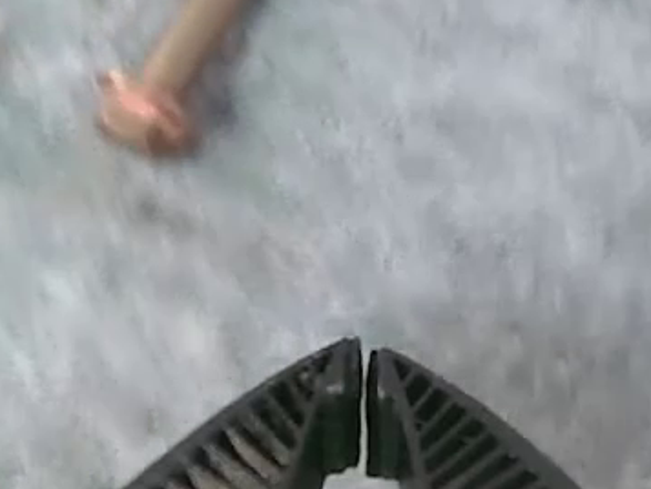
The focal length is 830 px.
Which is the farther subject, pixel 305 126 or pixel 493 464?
pixel 305 126

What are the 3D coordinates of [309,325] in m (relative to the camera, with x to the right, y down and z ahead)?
(-0.003, 0.015, 0.155)

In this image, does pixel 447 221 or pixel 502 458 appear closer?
pixel 502 458

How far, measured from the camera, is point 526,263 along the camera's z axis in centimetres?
15.2

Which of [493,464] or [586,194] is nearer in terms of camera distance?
[493,464]

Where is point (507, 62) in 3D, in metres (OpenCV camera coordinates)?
(0.036, -0.036, 0.160)

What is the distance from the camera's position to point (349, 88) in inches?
6.43

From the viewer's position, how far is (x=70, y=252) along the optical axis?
16.6 cm

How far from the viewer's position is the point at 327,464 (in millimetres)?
118

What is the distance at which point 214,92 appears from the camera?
0.547ft

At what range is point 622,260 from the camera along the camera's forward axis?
0.490ft

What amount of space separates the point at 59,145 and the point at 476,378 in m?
0.095

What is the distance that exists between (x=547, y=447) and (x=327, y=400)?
5.1 cm

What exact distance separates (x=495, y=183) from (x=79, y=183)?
0.269 feet

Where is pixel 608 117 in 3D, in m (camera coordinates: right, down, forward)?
(0.054, -0.024, 0.155)

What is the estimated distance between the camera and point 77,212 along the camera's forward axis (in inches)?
6.59

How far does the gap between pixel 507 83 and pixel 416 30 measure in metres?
0.021

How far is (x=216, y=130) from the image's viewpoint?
0.165 m

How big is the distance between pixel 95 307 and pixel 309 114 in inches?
2.17

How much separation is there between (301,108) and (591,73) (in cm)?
5.7

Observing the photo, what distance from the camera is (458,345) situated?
15.0 centimetres
